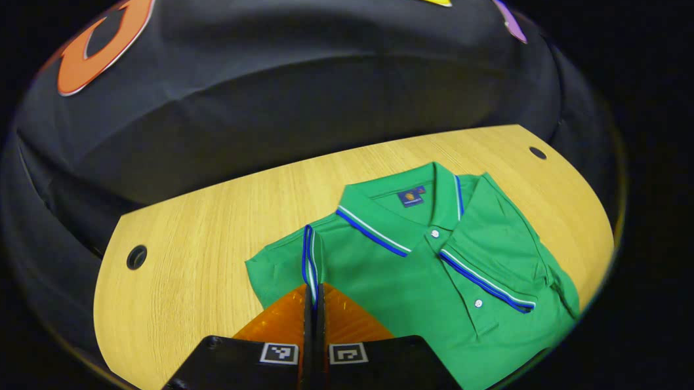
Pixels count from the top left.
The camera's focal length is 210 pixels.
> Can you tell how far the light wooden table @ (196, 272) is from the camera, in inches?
The light wooden table @ (196, 272) lies at roughly 7.3 in from the camera.
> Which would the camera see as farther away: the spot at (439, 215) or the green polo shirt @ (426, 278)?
Out of the spot at (439, 215) and the green polo shirt @ (426, 278), the one further from the camera is the spot at (439, 215).
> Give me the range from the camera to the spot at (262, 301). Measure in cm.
Seen from the camera, the spot at (262, 301) lies at a depth of 16.5 cm.
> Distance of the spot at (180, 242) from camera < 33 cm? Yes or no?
Yes.
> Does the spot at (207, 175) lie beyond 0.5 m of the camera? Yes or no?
No.
